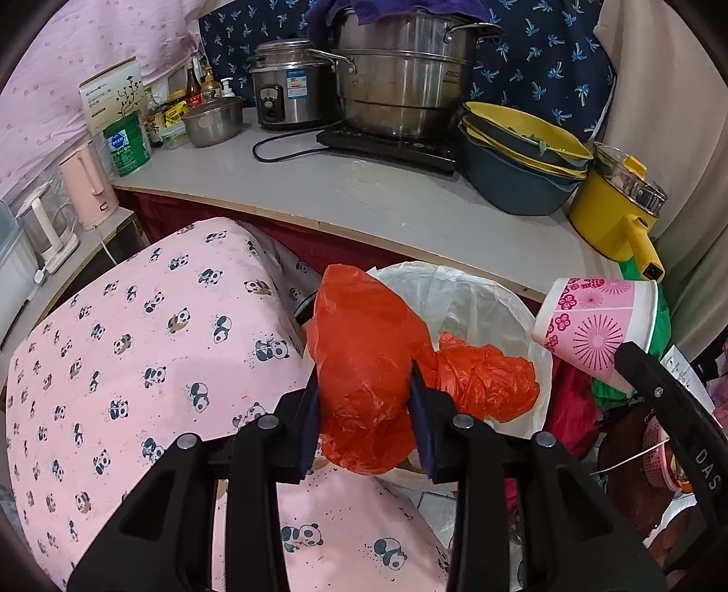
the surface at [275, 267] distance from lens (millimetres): 503
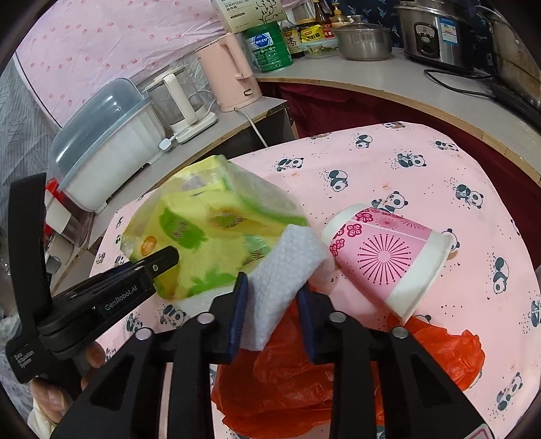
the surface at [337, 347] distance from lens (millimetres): 65
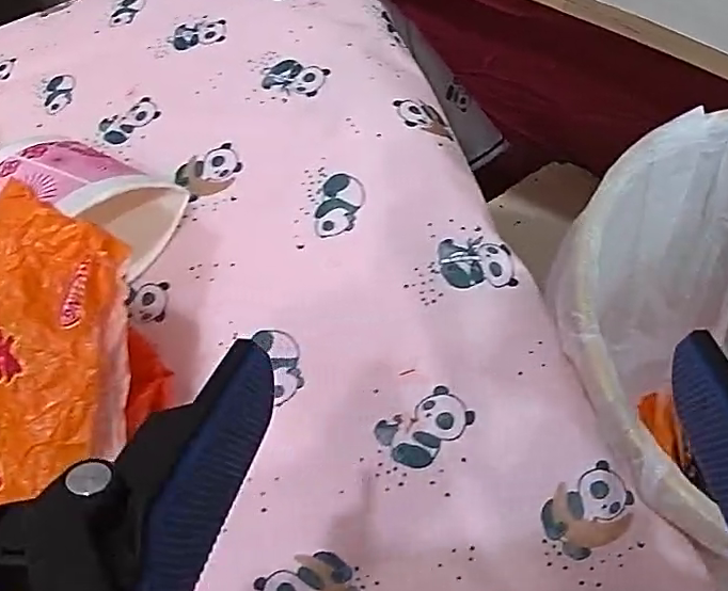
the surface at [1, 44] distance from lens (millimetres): 393
